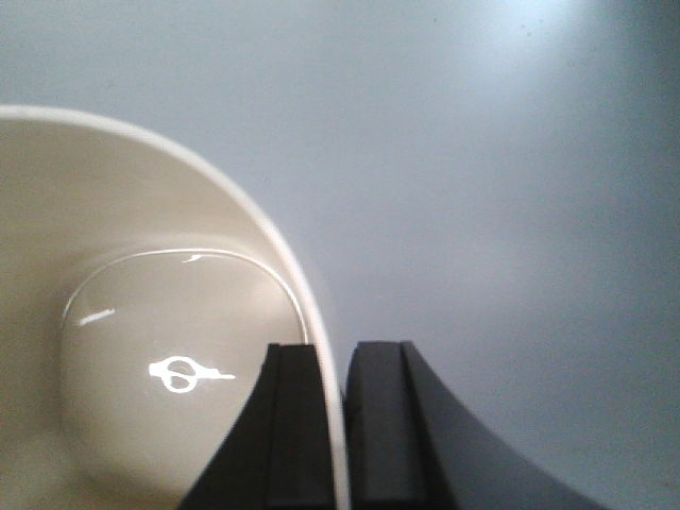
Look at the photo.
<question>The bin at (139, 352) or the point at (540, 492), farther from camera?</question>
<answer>The bin at (139, 352).</answer>
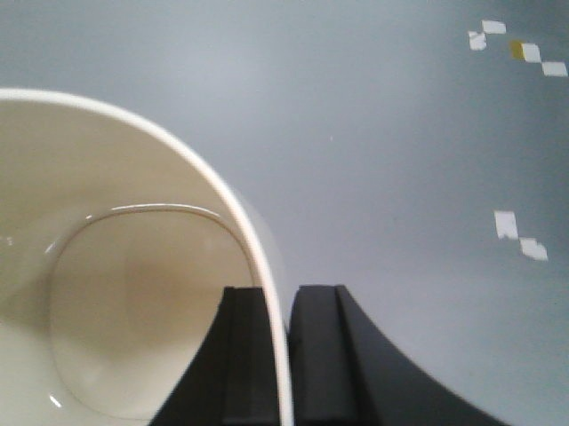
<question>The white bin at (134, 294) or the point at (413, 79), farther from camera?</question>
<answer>The point at (413, 79).</answer>
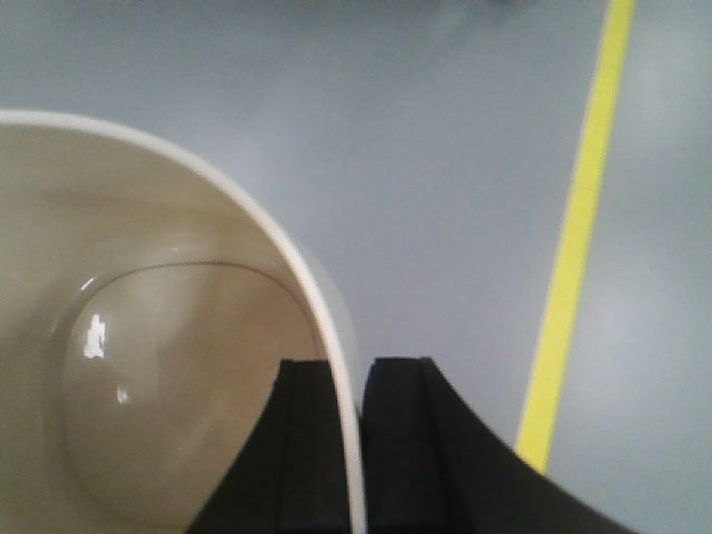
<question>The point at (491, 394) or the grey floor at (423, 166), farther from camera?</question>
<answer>The grey floor at (423, 166).</answer>
